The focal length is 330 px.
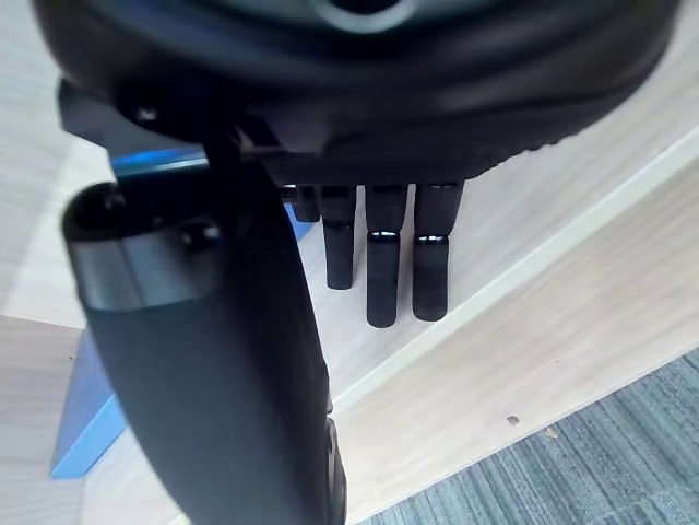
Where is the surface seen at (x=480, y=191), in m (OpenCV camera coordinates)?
(0.057, -0.035, 0.153)

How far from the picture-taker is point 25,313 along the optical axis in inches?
17.60

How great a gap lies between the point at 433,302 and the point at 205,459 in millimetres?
104

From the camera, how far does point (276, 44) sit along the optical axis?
0.041 m

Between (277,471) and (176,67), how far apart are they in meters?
0.068

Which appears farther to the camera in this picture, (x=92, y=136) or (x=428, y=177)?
(x=428, y=177)

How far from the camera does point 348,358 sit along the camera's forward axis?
17.1 centimetres

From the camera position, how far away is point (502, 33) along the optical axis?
45 millimetres

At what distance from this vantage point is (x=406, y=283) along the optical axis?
0.527ft

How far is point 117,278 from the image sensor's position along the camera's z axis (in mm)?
45

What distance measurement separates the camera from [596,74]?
5.2 centimetres

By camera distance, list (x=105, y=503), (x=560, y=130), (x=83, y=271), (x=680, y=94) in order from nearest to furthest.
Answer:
(x=83, y=271) < (x=560, y=130) < (x=680, y=94) < (x=105, y=503)

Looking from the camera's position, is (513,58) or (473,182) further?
(473,182)

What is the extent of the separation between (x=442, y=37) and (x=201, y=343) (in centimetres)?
5.6

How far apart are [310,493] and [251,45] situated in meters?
0.080

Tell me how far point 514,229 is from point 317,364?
10.4 cm

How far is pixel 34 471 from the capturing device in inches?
14.41

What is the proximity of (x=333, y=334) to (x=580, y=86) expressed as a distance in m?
0.154

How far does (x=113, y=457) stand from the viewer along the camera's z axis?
31.6 centimetres

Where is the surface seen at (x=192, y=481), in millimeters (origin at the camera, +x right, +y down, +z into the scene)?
(-29, 38, 58)

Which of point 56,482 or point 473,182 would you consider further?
point 56,482

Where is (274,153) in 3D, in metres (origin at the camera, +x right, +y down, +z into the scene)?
(-0.014, -0.020, 0.058)

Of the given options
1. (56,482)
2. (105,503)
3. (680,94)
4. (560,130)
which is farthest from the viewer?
(56,482)
